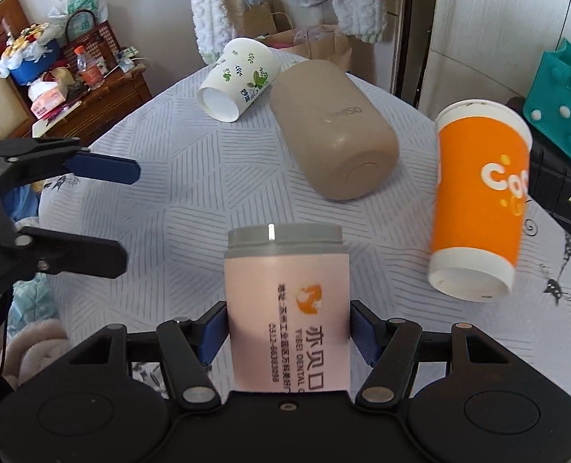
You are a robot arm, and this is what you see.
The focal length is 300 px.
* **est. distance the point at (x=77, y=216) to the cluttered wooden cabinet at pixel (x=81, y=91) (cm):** 86.8
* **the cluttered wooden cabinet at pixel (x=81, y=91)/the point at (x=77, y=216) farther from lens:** cluttered wooden cabinet at pixel (x=81, y=91)
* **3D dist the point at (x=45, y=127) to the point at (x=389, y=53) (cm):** 125.6
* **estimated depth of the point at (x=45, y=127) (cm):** 74.1
